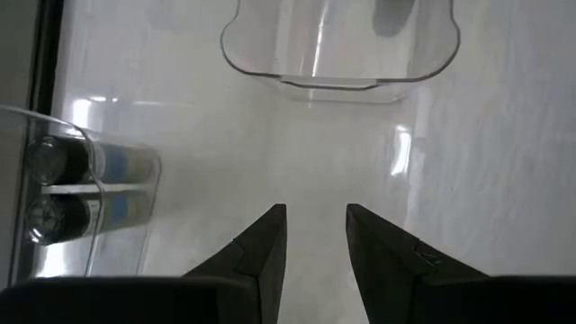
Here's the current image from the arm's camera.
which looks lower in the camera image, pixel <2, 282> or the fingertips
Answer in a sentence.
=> In the camera image, pixel <2, 282> appears lower than the fingertips.
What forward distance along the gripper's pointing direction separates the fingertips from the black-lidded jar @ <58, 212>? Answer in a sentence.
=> The approach depth from the fingertips to the black-lidded jar @ <58, 212> is about 11.8 cm.
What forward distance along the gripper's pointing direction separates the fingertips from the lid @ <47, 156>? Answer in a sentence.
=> The approach depth from the fingertips to the lid @ <47, 156> is about 13.8 cm.
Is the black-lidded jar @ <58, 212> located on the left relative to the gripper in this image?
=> Yes
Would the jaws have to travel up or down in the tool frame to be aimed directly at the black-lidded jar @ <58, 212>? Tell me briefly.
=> Move down.
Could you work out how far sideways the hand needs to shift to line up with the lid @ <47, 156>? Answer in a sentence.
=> The arm's lateral step to align the jaws with the lid @ <47, 156> is 22.0 cm left.
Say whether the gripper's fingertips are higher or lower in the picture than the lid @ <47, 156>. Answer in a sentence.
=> In the picture, the gripper's fingertips appear lower than the lid @ <47, 156>.
